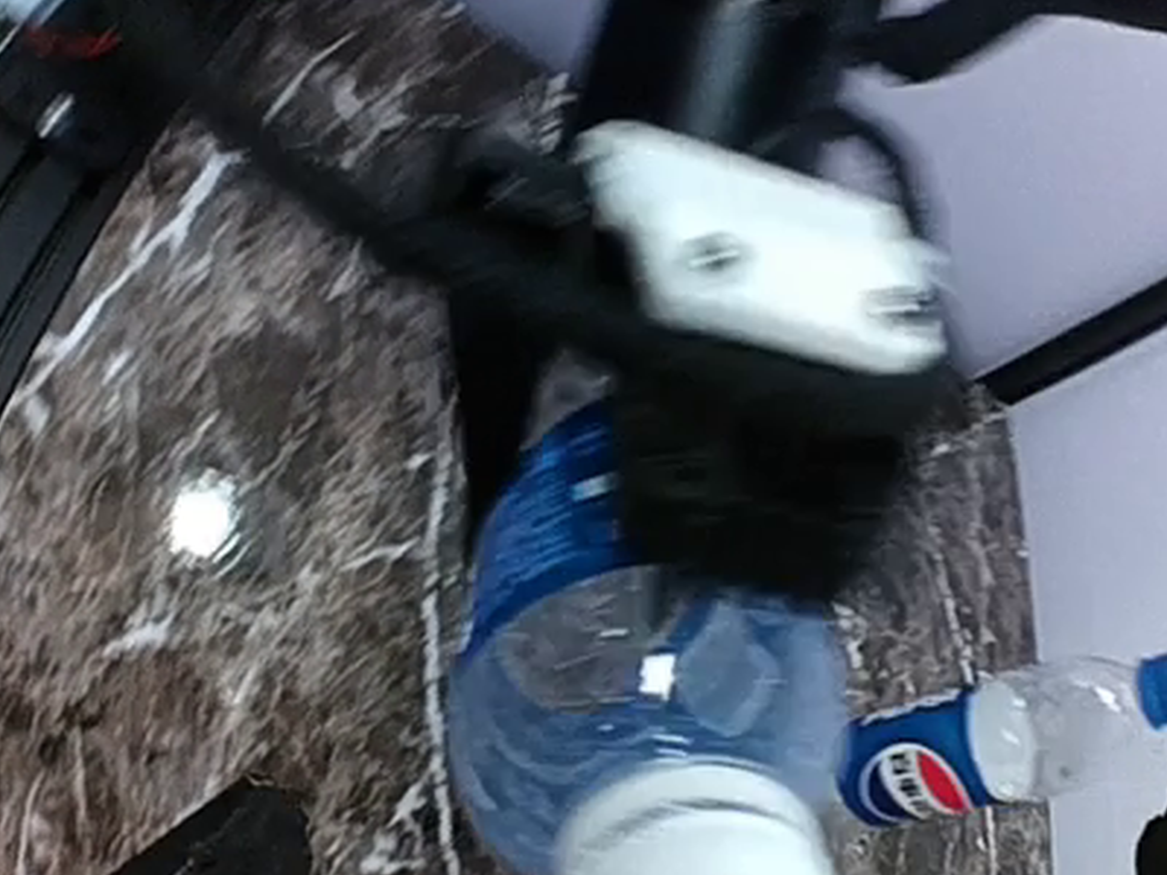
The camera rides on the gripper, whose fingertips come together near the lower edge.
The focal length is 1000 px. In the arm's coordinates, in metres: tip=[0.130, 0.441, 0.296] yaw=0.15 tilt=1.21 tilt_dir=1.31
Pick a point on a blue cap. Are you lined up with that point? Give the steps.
Blue cap: at (1165, 683)
Where the gripper would land if lowered vertically: (679, 853)
Offset right in the picture: about 0.314 m
Offset up in the picture: about 0.077 m
Picture right, in the arm's axes = (cos(yaw), sin(yaw)) = (cos(0.15), sin(0.15)) = (0.989, 0.149)
Picture up, in the arm's axes = (-sin(yaw), cos(yaw)) = (-0.149, 0.989)
Move = offset right * picture right + offset up * picture up = 0.314 * (0.989, 0.149) + 0.077 * (-0.149, 0.989) = (0.299, 0.123) m
Goal = tip + move = (0.130, 0.441) + (0.299, 0.123) = (0.429, 0.564) m
Distance to move = sqrt(0.299^2 + 0.123^2) = 0.323 m
Lined up (within 0.02 m)? 0.323 >= 0.02, so no
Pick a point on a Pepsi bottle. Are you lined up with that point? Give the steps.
Pepsi bottle: at (987, 745)
Where the gripper would land if lowered vertically: (679, 853)
Offset right in the picture: about 0.303 m
Offset up in the picture: about 0.067 m
Picture right, in the arm's axes = (cos(yaw), sin(yaw)) = (cos(0.15), sin(0.15)) = (0.989, 0.149)
Picture up, in the arm's axes = (-sin(yaw), cos(yaw)) = (-0.149, 0.989)
Move = offset right * picture right + offset up * picture up = 0.303 * (0.989, 0.149) + 0.067 * (-0.149, 0.989) = (0.290, 0.111) m
Goal = tip + move = (0.130, 0.441) + (0.290, 0.111) = (0.420, 0.552) m
Distance to move = sqrt(0.290^2 + 0.111^2) = 0.311 m
Lined up (within 0.02 m)? 0.311 >= 0.02, so no
